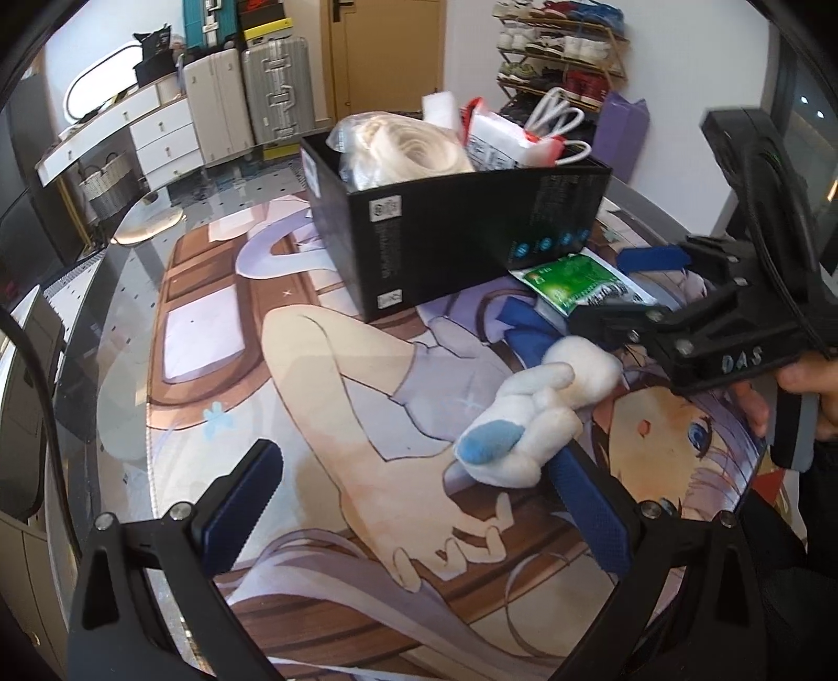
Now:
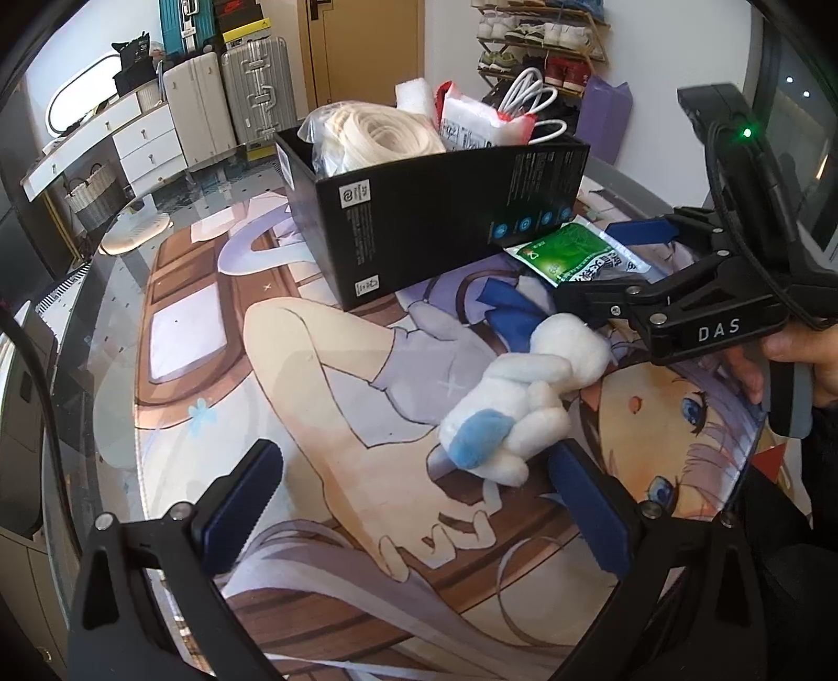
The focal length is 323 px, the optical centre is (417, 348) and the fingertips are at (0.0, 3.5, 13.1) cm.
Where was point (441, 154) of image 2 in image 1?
[471, 173]
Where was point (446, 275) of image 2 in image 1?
[466, 292]
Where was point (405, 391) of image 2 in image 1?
[424, 406]
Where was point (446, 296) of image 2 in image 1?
[466, 314]
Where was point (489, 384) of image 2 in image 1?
[504, 399]
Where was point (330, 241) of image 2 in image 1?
[358, 254]
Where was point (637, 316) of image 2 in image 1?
[658, 342]
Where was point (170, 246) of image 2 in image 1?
[187, 243]
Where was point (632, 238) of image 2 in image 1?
[649, 263]
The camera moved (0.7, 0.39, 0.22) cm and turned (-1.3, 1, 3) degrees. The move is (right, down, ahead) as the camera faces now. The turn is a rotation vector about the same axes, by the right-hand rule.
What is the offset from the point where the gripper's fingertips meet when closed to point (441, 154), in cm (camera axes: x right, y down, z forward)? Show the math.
Match in image 1: (471, 173)
Lens distortion: too large to triangulate
Depth ≈ 12.2 cm
Right of the camera ≈ 1.0 cm
Down from the camera ≈ -8.4 cm
Offset = (right, down, depth) - fingertips = (1.0, -8.4, 12.2) - (0.0, 3.5, 13.1) = (1.0, -11.9, -0.9) cm
Would the fingertips close on that exact spot? no
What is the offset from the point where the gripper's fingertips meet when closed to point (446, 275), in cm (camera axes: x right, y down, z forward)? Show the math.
Match in image 1: (466, 292)
Lens distortion: too large to triangulate
Depth ≈ 18.2 cm
Right of the camera = (x - centre x) · depth / focal length = (446 - 417) · 18.2 / 323 = 1.6 cm
Down from the camera = (y - centre y) · depth / focal length = (275 - 348) · 18.2 / 323 = -4.1 cm
Offset = (right, down, depth) - fingertips = (1.6, -4.1, 18.2) - (0.0, 3.5, 13.1) = (1.6, -7.6, 5.1) cm
Would the fingertips close on that exact spot? no
